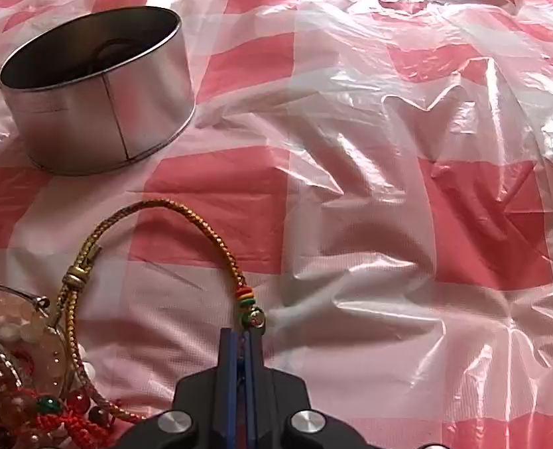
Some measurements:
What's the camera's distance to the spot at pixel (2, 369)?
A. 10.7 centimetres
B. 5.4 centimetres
A. 10.7 centimetres
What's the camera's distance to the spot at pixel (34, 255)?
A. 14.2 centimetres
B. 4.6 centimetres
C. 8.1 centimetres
A. 14.2 centimetres
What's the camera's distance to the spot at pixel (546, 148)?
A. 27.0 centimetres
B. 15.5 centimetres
B. 15.5 centimetres
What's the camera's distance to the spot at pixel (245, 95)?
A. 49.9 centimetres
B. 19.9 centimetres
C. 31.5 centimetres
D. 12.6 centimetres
B. 19.9 centimetres
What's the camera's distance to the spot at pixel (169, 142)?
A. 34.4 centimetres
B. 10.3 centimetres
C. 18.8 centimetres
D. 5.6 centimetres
C. 18.8 centimetres
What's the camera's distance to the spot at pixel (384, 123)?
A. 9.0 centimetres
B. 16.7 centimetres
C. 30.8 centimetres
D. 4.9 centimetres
B. 16.7 centimetres
